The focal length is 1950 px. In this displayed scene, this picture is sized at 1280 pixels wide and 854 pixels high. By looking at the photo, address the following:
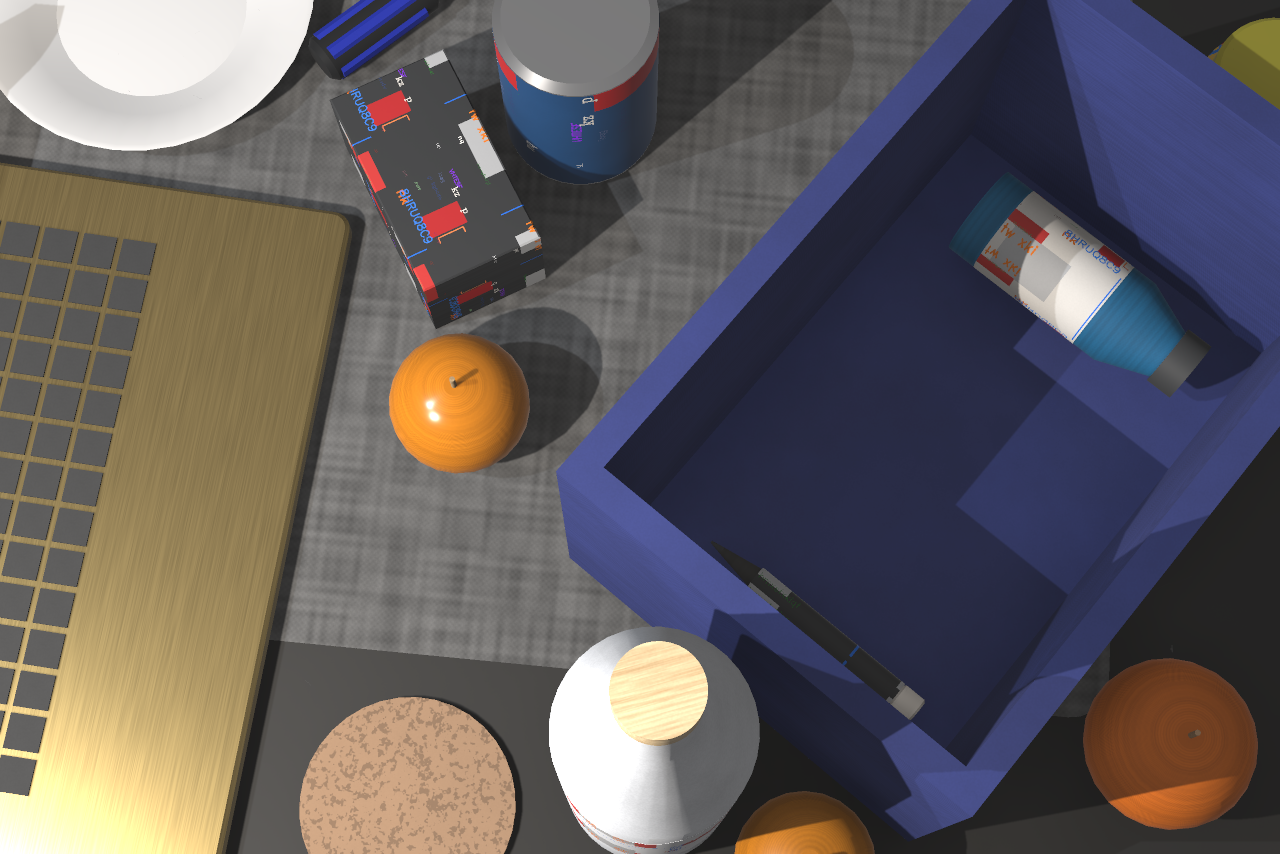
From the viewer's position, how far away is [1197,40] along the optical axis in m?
0.98

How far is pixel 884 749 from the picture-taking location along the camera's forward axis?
2.382 feet

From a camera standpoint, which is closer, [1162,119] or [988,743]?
[988,743]

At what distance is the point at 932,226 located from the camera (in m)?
0.95

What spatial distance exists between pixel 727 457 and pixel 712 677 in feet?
0.82

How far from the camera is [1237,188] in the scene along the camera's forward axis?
826mm

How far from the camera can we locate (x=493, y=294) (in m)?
0.93

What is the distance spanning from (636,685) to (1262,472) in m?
0.44

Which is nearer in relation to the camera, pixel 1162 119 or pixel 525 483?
pixel 1162 119

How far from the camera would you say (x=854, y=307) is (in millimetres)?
936

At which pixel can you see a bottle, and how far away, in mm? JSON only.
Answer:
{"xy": [653, 740], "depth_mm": 588}

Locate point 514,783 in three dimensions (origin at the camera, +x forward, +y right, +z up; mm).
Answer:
(880, -57, -161)

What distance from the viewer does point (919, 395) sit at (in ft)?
3.03

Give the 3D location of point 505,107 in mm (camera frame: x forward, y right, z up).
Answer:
(922, -64, 151)

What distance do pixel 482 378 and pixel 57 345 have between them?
21.1cm

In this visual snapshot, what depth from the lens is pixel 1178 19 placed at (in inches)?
38.56

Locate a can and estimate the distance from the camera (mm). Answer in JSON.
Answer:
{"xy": [578, 83], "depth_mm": 849}

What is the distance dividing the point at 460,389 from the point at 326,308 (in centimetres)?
9.9

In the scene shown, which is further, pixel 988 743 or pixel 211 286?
pixel 211 286
